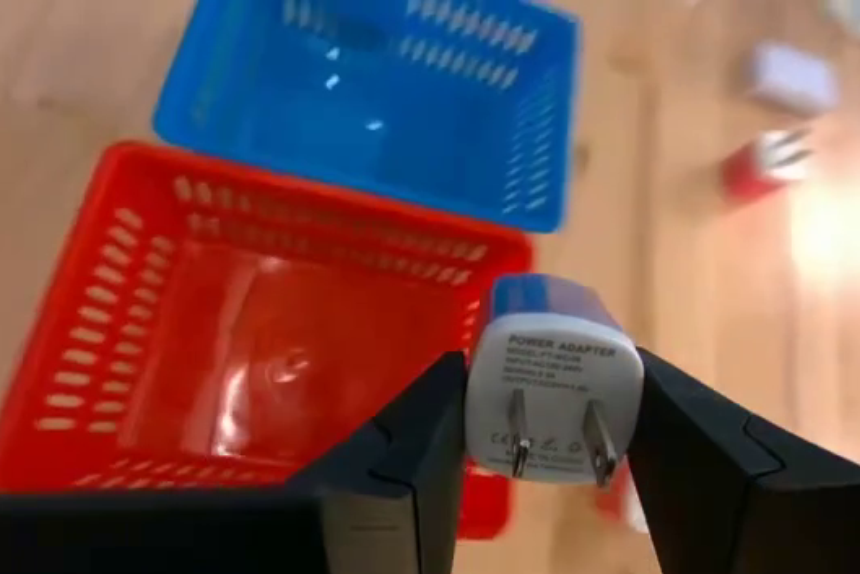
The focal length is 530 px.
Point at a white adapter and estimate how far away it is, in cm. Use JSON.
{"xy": [555, 391], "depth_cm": 9.2}
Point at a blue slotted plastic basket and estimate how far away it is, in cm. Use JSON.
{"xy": [395, 98], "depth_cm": 27.5}
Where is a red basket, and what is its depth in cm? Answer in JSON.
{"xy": [262, 295], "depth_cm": 22.7}
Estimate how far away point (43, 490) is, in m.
0.154
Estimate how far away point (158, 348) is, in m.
0.209
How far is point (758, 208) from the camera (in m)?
0.333
